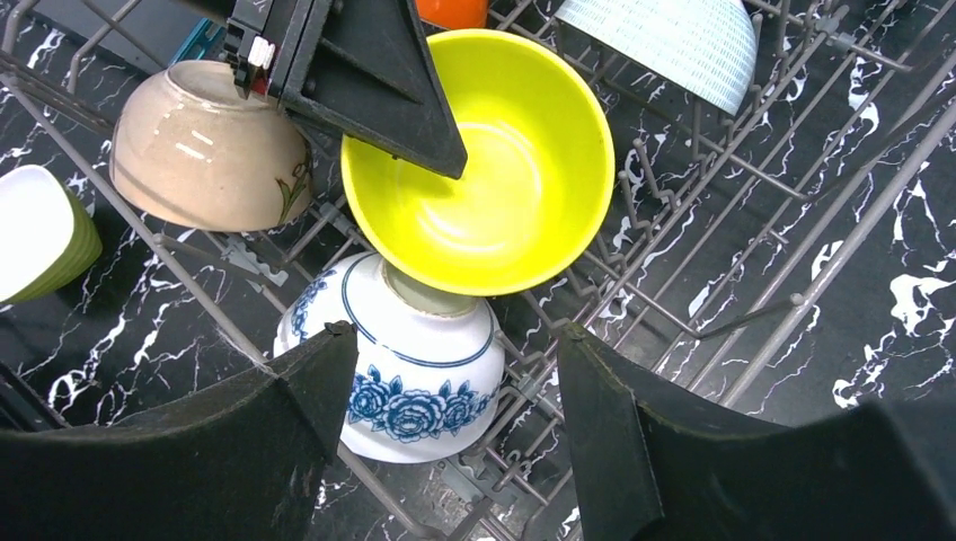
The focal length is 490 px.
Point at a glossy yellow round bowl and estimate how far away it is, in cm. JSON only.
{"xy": [483, 233], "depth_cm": 23.1}
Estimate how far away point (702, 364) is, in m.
0.323
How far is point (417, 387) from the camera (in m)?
0.202
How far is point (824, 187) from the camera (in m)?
0.315
